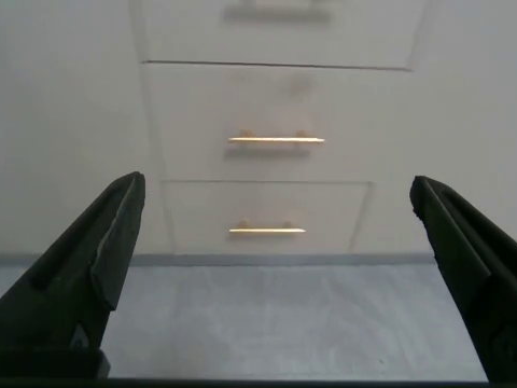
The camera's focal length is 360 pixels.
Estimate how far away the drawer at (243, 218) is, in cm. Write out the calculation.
Physical span ≈ 39.8 cm
Edges: (170, 218), (357, 218)
Span in the image = 357 − 170 = 187 px
Distance = focal length × physical span / span in the image = 360 × 39.8 / 187 = 76.6 cm
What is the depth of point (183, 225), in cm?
75.9
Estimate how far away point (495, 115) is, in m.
0.598
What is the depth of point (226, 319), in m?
0.783
